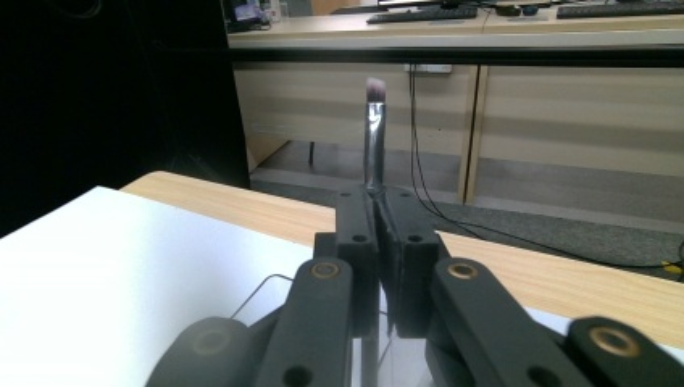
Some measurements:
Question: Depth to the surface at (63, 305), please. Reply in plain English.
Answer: 35.8 centimeters, roughly.

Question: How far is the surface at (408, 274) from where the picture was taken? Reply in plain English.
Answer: Around 7.9 centimeters.

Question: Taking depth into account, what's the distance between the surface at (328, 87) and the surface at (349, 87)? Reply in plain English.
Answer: About 9.5 centimeters, straight-line.

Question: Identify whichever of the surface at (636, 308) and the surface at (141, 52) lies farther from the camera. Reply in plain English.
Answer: That would be the surface at (141, 52).

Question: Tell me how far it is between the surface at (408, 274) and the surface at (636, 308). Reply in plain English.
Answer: It comes to 36.5 centimeters.

